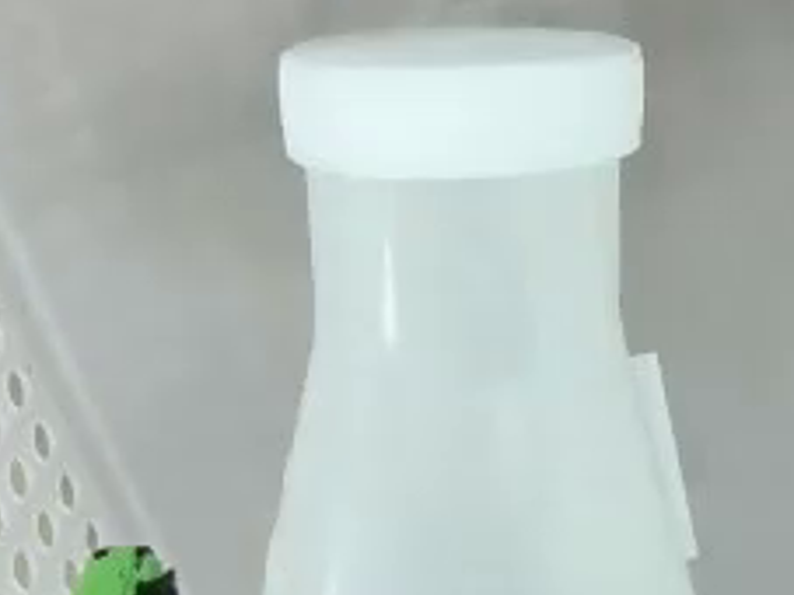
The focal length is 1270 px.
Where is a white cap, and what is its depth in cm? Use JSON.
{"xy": [414, 99], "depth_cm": 15.9}
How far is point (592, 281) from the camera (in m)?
0.18
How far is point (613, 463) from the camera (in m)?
0.18
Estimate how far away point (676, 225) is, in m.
0.23
